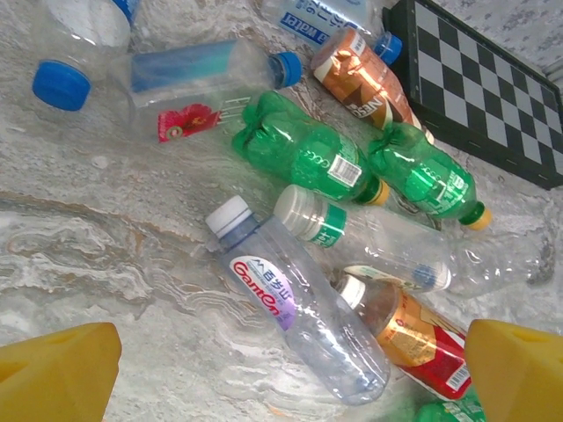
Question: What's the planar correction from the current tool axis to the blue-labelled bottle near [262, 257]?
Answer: 0.7 inches to the left; 2.3 inches down.

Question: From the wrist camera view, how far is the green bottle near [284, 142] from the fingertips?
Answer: 7.4 inches.

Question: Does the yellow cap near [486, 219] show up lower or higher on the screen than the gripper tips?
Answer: Higher.

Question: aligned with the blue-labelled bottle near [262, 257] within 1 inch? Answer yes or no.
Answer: No.

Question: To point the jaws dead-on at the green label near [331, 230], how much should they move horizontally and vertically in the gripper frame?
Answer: 1.3 inches to the right; 2.4 inches down.

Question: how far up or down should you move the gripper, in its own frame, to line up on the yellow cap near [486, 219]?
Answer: 4.0 inches down.

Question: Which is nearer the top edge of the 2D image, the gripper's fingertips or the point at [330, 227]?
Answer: The point at [330, 227].

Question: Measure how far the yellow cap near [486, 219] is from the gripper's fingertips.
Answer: 14.4 inches.

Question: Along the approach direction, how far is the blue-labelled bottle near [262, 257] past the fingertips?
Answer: 5.1 inches.

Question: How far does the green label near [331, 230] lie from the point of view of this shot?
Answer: 10.9 inches.

